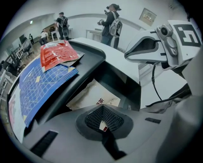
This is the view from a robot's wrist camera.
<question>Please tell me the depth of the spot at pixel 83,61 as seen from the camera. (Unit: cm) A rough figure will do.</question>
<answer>Approx. 8 centimetres.</answer>
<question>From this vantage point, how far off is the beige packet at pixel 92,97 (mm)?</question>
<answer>Approx. 99 millimetres.</answer>
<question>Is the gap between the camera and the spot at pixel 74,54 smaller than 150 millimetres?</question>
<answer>Yes.</answer>
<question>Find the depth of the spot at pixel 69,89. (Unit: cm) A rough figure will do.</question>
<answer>Approx. 5 centimetres.</answer>
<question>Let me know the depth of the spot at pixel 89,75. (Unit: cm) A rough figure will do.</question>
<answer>Approx. 8 centimetres.</answer>
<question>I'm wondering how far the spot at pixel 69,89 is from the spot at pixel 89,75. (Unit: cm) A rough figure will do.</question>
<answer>Approx. 4 centimetres.</answer>
